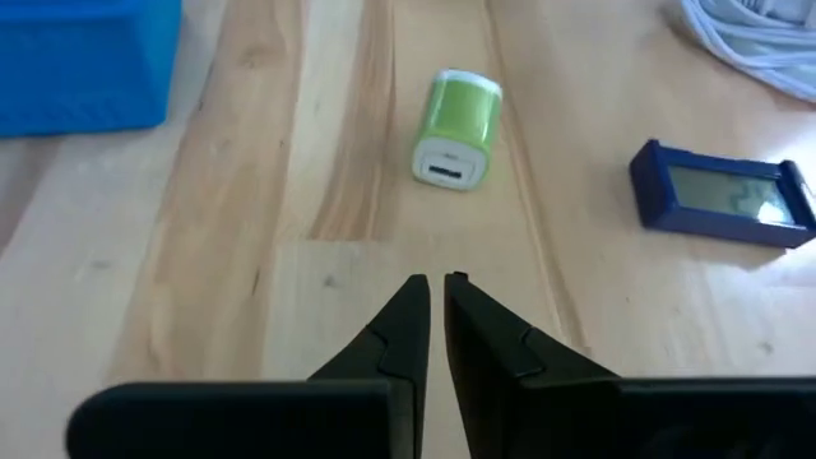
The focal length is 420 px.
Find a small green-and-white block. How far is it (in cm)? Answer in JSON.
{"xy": [455, 125], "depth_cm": 14.7}
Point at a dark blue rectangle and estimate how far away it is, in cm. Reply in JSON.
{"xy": [722, 191], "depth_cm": 16.0}
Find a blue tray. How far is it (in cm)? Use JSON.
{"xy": [77, 64], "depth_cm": 13.1}
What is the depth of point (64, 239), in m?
0.140
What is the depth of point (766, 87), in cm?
21.9
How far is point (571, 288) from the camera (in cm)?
14.7
